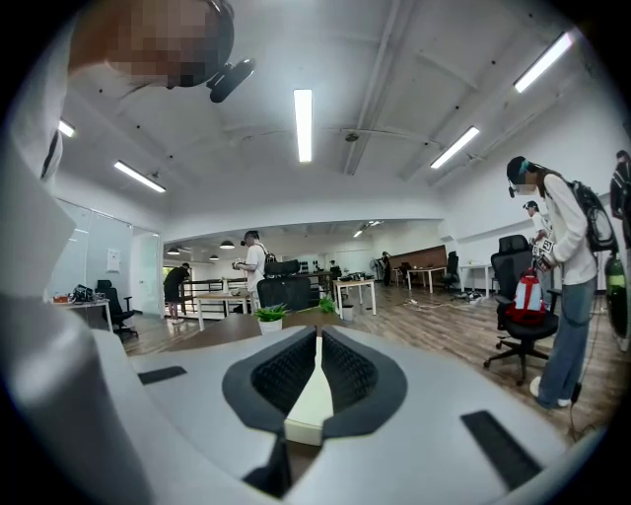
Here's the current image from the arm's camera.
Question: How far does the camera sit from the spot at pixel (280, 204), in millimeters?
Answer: 3320 millimeters

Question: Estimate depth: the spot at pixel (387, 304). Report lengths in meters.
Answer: 3.545 meters

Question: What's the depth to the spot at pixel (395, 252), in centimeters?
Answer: 526.5 centimeters

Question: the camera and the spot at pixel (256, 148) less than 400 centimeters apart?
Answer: yes

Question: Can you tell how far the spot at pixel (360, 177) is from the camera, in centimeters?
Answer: 348.8 centimeters

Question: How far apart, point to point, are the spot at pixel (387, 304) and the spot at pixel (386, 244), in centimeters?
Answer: 251.6 centimeters

